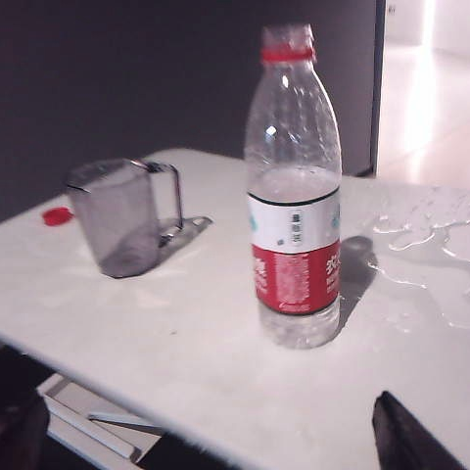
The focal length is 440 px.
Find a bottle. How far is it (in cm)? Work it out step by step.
Position in the image: (292, 151)
Endpoints: (248, 189), (339, 185)
Size in pixels = √((339 − 248)² + (189 − 185)²) = 91 px
Physical size ≈ 6.0 cm
Distance = focal length × physical size / size in pixels = 440 × 6.0 / 91 = 29.0 cm
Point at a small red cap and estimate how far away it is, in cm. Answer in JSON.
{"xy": [57, 215], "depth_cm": 58.2}
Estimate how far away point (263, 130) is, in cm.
27.8
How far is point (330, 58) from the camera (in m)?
2.18
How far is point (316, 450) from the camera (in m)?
0.28
